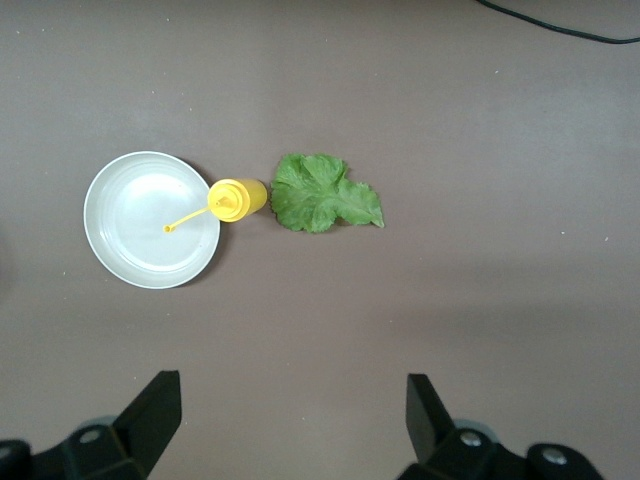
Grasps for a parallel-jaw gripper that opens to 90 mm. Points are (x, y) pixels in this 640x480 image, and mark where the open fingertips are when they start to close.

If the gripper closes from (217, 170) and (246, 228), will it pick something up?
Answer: Yes

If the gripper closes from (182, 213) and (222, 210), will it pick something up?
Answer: No

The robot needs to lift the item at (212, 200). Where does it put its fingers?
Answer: [[210, 164], [233, 240]]

